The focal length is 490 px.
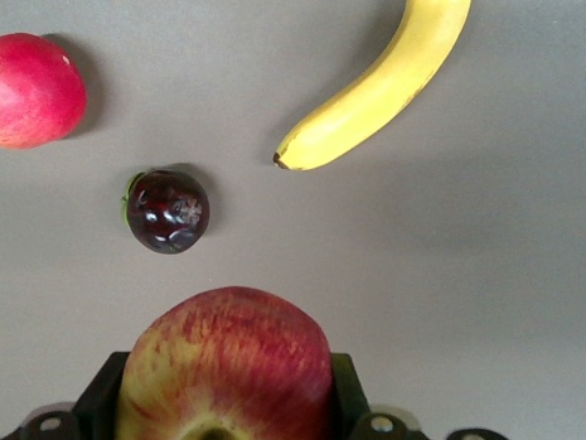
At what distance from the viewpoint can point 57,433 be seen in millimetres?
107

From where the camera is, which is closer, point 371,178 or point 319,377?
point 319,377

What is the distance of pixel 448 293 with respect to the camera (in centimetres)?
41.3

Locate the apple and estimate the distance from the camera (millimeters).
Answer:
[223, 396], 122 millimeters

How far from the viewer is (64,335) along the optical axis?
0.431 meters

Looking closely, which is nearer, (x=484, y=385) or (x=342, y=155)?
(x=342, y=155)

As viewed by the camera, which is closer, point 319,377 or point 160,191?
point 319,377

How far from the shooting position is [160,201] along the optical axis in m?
0.333

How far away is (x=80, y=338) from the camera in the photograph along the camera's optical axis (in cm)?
43.2

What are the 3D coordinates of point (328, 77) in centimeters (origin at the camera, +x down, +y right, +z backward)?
(-10.2, 2.5, -34.8)

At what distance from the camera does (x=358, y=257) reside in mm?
401

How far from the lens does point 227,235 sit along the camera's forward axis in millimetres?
394

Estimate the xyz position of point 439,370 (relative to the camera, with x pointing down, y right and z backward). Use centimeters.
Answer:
(13.2, 12.8, -44.2)

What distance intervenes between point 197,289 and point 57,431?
0.306 m

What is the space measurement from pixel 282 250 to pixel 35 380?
10.73 inches

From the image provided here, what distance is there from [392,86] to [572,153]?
156mm

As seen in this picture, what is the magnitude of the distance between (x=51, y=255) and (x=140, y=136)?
0.134m

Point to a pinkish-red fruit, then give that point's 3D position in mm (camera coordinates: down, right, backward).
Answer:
(20, 88), at (-81, -169, -288)

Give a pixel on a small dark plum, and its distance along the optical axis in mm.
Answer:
(168, 211), 334 mm

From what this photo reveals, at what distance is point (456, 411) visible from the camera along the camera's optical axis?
45.9 centimetres
